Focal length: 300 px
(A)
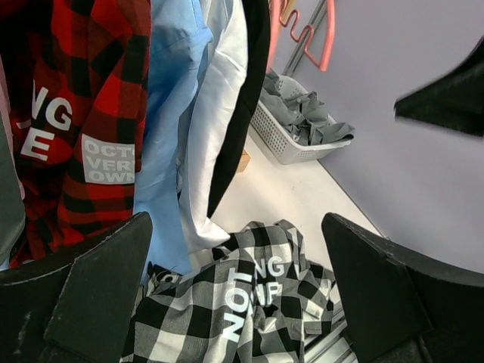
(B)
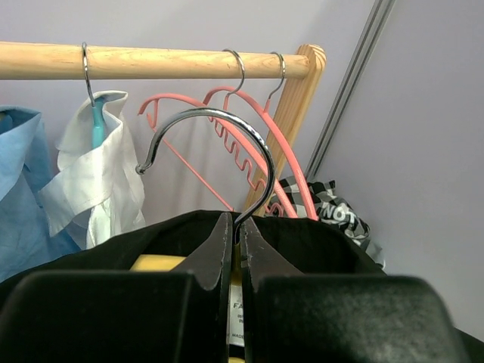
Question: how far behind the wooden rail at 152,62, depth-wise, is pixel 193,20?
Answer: ~233 millimetres

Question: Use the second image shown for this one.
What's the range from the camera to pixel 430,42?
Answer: ~618 millimetres

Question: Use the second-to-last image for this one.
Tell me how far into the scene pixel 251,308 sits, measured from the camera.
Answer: ~429 millimetres

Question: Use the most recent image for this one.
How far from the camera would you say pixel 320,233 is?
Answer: ~166 millimetres

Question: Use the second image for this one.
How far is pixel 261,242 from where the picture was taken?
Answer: ~103 millimetres

